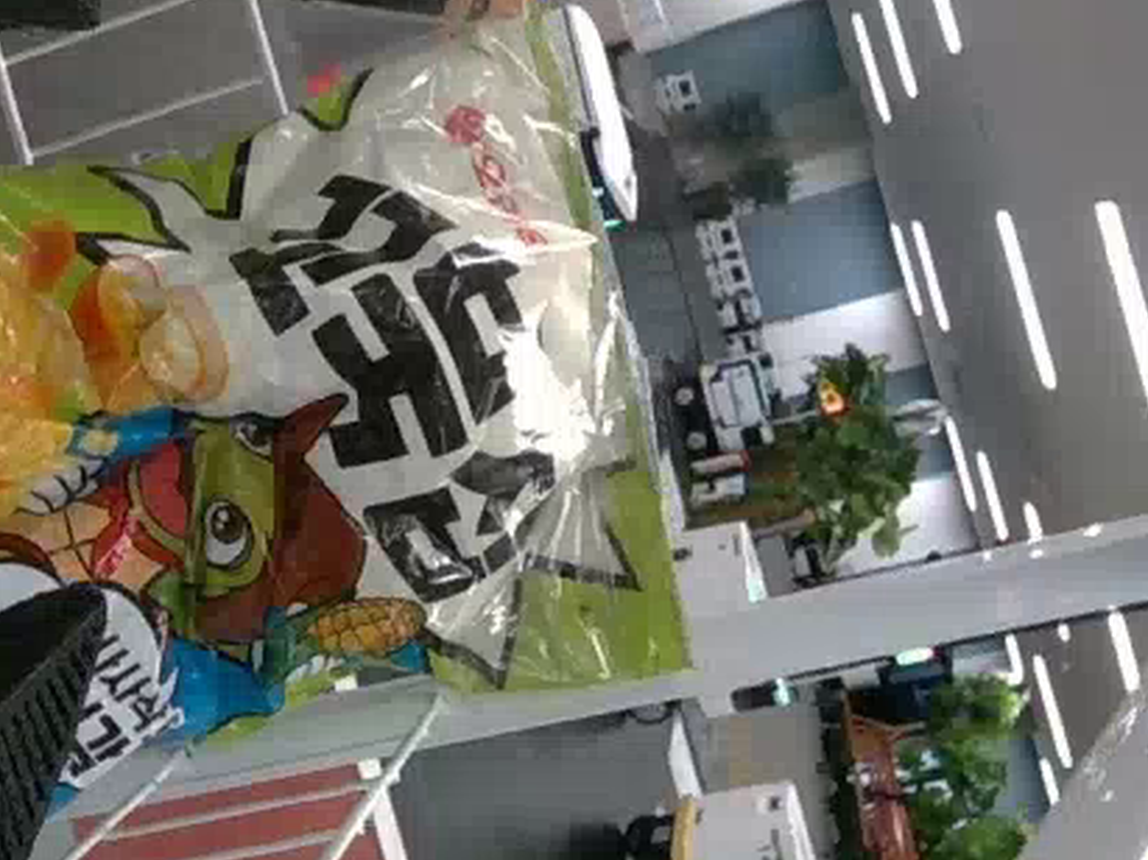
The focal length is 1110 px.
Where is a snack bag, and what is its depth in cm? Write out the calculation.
Pixel: (291, 386)
Edges: (56, 167), (167, 737)
Span in the image = √((167 − 56)² + (737 − 167)²) = 581 px
Real span ≈ 12.1 cm
Depth = focal length × real span ÷ span in the image = 1110 × 12.1 ÷ 581 = 23.1 cm
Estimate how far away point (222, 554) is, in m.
0.223
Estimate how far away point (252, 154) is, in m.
0.240
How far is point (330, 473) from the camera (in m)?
0.221
